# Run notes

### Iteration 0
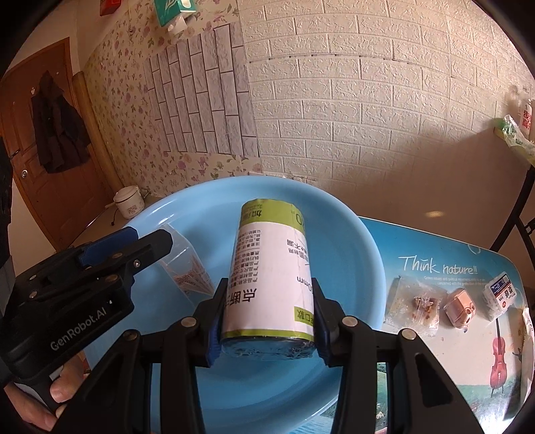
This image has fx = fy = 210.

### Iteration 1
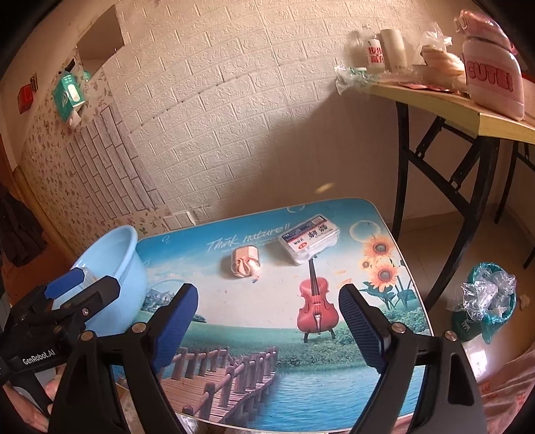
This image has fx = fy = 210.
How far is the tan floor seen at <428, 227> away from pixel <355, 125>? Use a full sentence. The direct distance between the tan floor seen at <428, 227> and pixel <355, 125> works out to 71.9 centimetres.
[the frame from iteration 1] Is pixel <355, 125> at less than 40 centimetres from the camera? no
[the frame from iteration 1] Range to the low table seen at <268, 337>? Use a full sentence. The low table seen at <268, 337> sits 20.4 centimetres from the camera.
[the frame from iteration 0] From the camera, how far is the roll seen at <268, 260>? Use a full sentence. The roll seen at <268, 260> appears at a camera distance of 9.6 centimetres.
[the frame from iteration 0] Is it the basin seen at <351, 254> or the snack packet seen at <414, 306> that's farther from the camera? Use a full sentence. Between the basin seen at <351, 254> and the snack packet seen at <414, 306>, the one lying at greater depth is the snack packet.
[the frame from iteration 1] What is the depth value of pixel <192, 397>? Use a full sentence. Looking through the camera, pixel <192, 397> is about 15.6 centimetres away.
